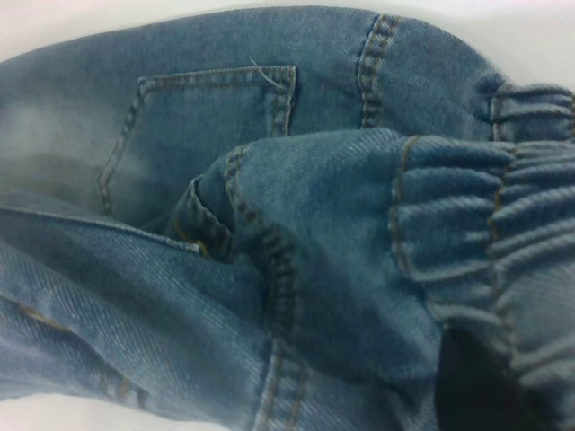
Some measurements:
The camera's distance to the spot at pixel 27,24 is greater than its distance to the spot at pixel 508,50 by 213 mm.
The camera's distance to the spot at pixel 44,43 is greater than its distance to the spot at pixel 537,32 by 203 mm.
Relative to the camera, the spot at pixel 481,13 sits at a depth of 243 mm.
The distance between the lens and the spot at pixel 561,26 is 225 mm.
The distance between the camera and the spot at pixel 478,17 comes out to 244 mm.
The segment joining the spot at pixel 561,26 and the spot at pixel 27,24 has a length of 400 mm.
